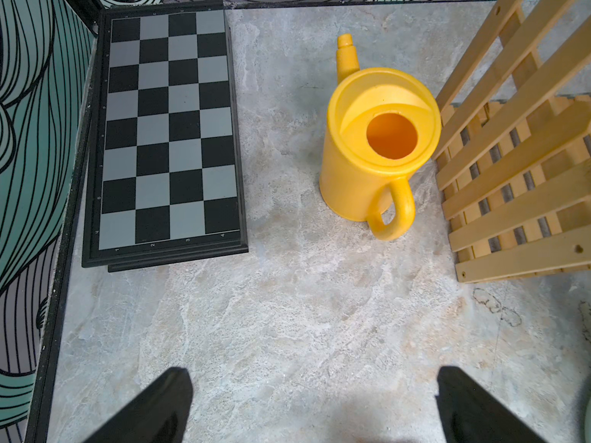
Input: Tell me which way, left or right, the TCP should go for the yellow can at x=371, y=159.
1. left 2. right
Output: 2
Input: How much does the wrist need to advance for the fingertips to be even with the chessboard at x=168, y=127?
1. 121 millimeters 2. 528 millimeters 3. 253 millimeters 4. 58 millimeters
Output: 3
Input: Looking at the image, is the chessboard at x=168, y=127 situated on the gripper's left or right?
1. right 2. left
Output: 2
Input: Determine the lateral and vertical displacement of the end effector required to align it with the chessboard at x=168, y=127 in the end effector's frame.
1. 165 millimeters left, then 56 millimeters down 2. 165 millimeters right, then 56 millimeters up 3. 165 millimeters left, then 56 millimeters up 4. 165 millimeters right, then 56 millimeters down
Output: 3
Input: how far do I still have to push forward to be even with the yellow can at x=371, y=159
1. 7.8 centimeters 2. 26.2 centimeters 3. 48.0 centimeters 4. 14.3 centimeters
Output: 4
